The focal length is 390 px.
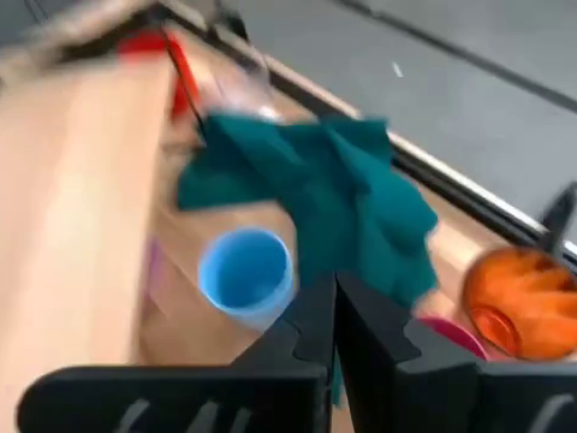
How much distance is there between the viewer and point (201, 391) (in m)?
0.04

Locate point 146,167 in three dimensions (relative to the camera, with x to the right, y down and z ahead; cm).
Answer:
(-12.5, -4.3, 34.8)

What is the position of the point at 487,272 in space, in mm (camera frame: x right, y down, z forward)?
(170, 48, 326)

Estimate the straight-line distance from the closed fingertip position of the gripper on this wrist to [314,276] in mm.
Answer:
290

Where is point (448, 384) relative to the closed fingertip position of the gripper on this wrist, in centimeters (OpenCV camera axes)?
(0.4, 0.0, -6.7)

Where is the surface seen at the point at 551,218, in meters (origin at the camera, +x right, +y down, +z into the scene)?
(0.297, 0.002, 0.429)

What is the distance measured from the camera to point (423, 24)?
2045 millimetres

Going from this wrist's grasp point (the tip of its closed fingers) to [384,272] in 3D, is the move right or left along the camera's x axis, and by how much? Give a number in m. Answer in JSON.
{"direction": "right", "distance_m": 0.077}

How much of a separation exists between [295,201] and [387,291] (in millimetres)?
147

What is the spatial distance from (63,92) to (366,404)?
17.90 inches

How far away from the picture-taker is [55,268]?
0.30 metres

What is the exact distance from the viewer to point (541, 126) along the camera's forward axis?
1.60m

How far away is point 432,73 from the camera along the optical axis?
6.039 ft

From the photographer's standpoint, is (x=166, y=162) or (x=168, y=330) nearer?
(x=168, y=330)

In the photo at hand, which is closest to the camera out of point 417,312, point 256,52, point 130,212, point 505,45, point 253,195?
point 130,212

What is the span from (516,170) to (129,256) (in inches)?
62.44

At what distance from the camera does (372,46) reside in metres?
2.00

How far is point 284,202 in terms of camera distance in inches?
18.33

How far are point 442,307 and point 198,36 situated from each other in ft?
1.91

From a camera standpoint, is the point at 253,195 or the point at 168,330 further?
the point at 253,195

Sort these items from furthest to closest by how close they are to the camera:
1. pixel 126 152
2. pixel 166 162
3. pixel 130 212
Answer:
pixel 166 162 → pixel 126 152 → pixel 130 212

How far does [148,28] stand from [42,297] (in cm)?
57.7

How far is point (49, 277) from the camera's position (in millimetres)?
300

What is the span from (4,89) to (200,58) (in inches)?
12.05

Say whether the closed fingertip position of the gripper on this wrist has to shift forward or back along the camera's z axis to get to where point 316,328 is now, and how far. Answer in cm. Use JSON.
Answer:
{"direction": "back", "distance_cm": 4.0}

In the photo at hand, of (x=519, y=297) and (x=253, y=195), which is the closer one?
(x=519, y=297)

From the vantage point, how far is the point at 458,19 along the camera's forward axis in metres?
2.03
